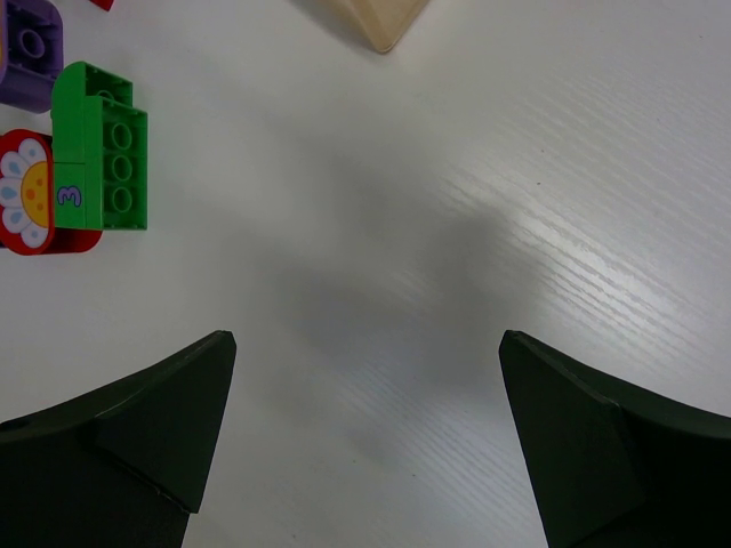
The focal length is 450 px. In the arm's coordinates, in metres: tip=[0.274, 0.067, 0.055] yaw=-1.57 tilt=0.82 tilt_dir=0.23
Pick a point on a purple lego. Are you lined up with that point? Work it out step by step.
Purple lego: pixel (31, 42)
Going straight down, the gripper lands at: (400, 315)
Offset right in the picture ≈ -0.184 m
Offset up in the picture ≈ 0.136 m
Picture right, in the arm's axes = (cos(yaw), sin(yaw)) = (cos(-1.57), sin(-1.57)) = (0.001, -1.000)
Picture up, in the arm's axes = (-sin(yaw), cos(yaw)) = (1.000, 0.001)
Move = offset right · picture right + offset up · picture up = -0.184 · (0.001, -1.000) + 0.136 · (1.000, 0.001) = (0.136, 0.184) m
Goal = tip + move = (0.274, 0.067) + (0.136, 0.184) = (0.410, 0.251) m
Distance to move = √(0.136² + 0.184²) = 0.229 m
Lined up (within 0.02 m)? 0.229 ≥ 0.02, so no
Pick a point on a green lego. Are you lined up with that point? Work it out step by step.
Green lego: pixel (99, 134)
Going straight down, the gripper lands at: (400, 315)
Offset right in the picture ≈ -0.139 m
Offset up in the picture ≈ 0.087 m
Picture right, in the arm's axes = (cos(yaw), sin(yaw)) = (cos(-1.57), sin(-1.57)) = (0.001, -1.000)
Picture up, in the arm's axes = (-sin(yaw), cos(yaw)) = (1.000, 0.001)
Move = offset right · picture right + offset up · picture up = -0.139 · (0.001, -1.000) + 0.087 · (1.000, 0.001) = (0.087, 0.139) m
Goal = tip + move = (0.274, 0.067) + (0.087, 0.139) = (0.361, 0.206) m
Distance to move = √(0.087² + 0.139²) = 0.164 m
Lined up (within 0.02 m)? 0.164 ≥ 0.02, so no
